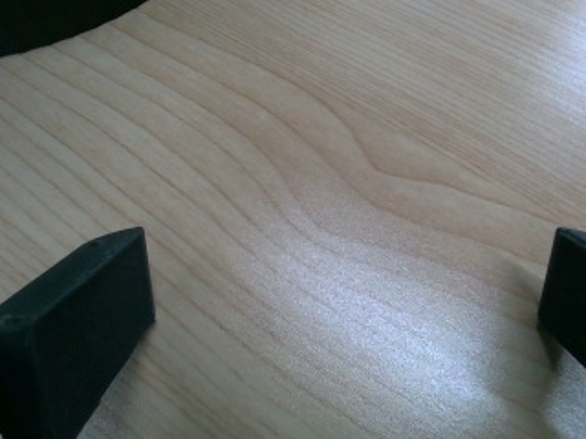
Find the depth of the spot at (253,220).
Looks like 11.1 centimeters.
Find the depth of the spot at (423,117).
Looks like 12.3 centimeters.
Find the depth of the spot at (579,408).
Looks like 8.8 centimeters.
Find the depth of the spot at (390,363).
Looks like 9.4 centimeters.
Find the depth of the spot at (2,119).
Looks like 12.9 centimeters.
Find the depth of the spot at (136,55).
Looks like 13.9 centimeters.
